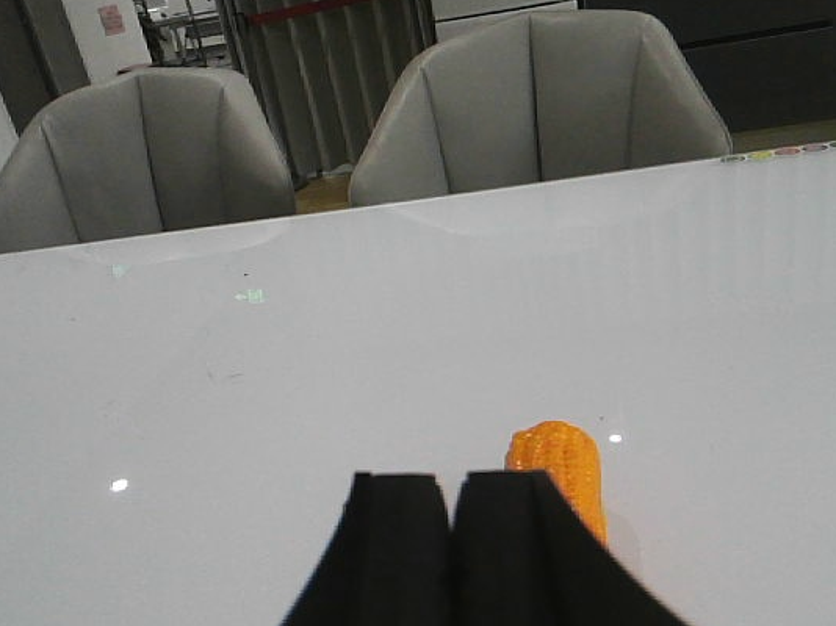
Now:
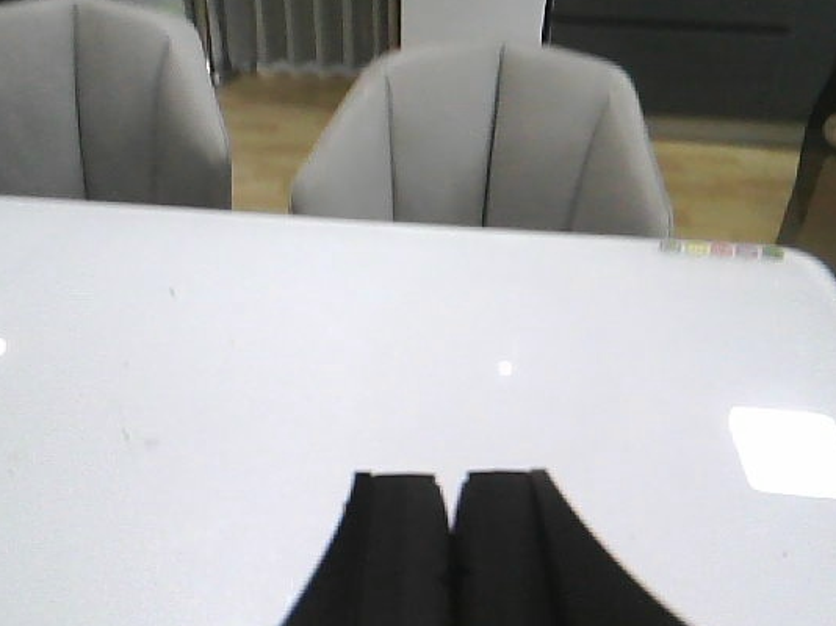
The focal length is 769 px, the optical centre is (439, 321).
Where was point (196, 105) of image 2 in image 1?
[254, 140]
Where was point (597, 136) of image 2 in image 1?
[637, 76]
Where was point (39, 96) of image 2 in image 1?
[116, 165]
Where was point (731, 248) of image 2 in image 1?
[798, 149]
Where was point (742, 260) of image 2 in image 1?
[813, 154]
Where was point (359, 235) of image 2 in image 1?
[416, 207]
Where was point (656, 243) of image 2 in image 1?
[717, 159]
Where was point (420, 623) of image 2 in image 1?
on the gripper
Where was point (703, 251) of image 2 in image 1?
[768, 155]
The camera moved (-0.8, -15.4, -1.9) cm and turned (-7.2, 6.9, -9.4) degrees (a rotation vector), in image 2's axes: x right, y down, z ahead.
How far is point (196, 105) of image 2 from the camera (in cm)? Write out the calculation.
Match in image 1: (254, 140)
Lens distortion: small
With the camera's turn undone = (254, 140) rotated by (7.2, -6.9, 9.4) degrees = (186, -13)
Shift in y = -13 - 105 = -118 px
Pixels from centre = -13 - 321 = -334 px
Depth = (focal length * move down - pixels from centre * move ahead) / shift = (769 * (-15.4) - (-334) * (-1.9)) / (-118) = (-11842.6 - 634.6) / (-118) = -12477.2 / (-118) = 105.7 cm
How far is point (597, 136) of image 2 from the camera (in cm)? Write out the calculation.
Match in image 1: (637, 76)
Lens distortion: small
With the camera's turn undone = (637, 76) rotated by (7.2, -6.9, 9.4) degrees = (594, 3)
Shift in y = 3 - 136 = -133 px
Pixels from centre = 3 - 321 = -318 px
Depth = (focal length * move down - pixels from centre * move ahead) / shift = (769 * (-15.4) - (-318) * (-1.9)) / (-133) = (-11842.6 - 604.2) / (-133) = -12446.8 / (-133) = 93.6 cm
